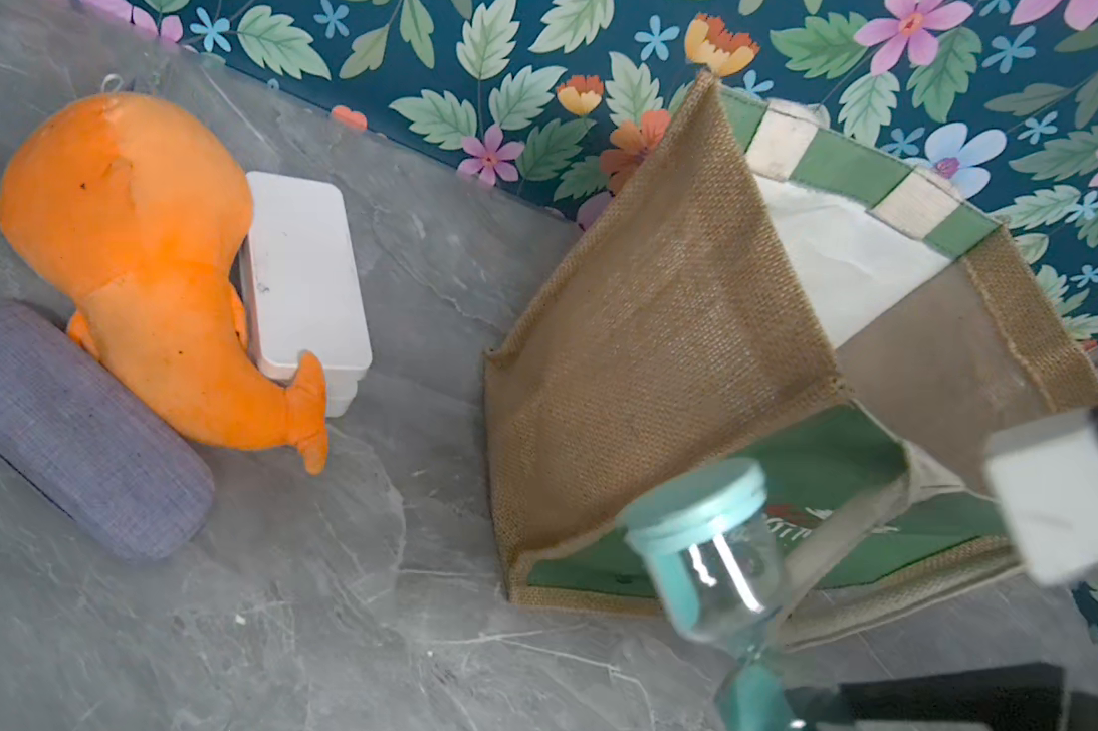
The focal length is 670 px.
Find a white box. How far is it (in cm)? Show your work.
Location: (296, 256)
Edge pixels: (244, 300), (359, 285)
Span in pixels = √((359 - 244)² + (300 - 285)²) = 116 px
Physical span ≈ 6.9 cm
Distance from the camera = focal length × physical span / span in pixels = 670 × 6.9 / 116 = 39.9 cm
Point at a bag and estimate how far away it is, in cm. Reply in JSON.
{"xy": [912, 347], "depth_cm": 45.4}
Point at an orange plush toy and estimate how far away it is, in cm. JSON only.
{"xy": [123, 193], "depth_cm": 33.9}
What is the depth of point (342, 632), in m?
0.371
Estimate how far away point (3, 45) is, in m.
0.467
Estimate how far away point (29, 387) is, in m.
0.327
